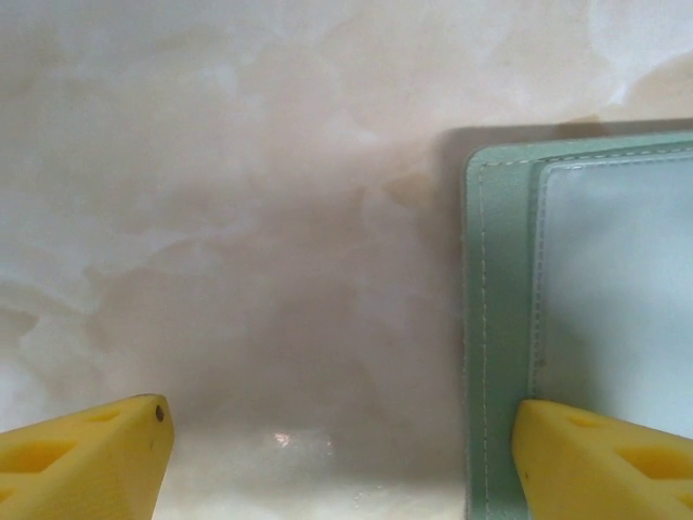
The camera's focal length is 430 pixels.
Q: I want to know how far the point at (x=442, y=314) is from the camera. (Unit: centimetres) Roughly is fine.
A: 9
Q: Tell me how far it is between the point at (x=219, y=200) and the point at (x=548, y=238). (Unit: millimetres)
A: 69
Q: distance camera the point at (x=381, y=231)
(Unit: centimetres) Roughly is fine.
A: 9
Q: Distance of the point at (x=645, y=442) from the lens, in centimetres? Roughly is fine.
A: 7
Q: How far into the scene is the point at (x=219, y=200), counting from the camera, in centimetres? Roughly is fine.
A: 9
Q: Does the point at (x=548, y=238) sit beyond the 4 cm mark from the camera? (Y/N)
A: Y
